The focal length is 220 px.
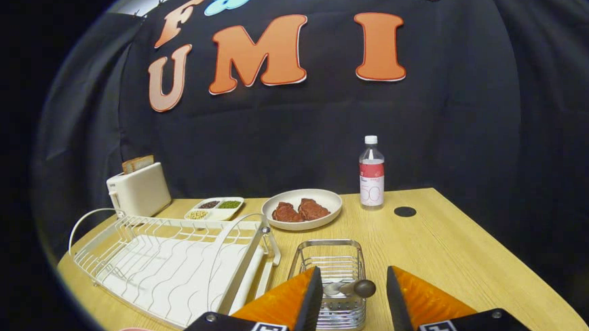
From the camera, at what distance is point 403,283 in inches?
3.83

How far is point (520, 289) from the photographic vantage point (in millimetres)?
122

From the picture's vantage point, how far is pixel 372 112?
599 millimetres

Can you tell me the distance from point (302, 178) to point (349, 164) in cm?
15.3

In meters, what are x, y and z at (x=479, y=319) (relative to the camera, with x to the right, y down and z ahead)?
(0.065, 0.068, 0.041)

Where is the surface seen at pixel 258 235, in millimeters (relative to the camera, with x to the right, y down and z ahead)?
(-56, 110, 300)

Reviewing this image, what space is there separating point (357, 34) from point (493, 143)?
599 millimetres

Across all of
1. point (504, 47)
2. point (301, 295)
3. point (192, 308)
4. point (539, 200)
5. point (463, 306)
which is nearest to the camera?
point (463, 306)

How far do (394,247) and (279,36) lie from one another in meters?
0.734

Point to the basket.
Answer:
(330, 266)

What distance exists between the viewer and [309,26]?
576mm

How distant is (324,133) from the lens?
646mm

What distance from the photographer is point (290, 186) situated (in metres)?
0.709

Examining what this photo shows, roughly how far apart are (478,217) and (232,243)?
0.791 metres

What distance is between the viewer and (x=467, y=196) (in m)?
0.580

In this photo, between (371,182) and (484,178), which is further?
(484,178)

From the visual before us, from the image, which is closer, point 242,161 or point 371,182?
point 371,182

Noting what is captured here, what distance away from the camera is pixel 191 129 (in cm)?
74.9
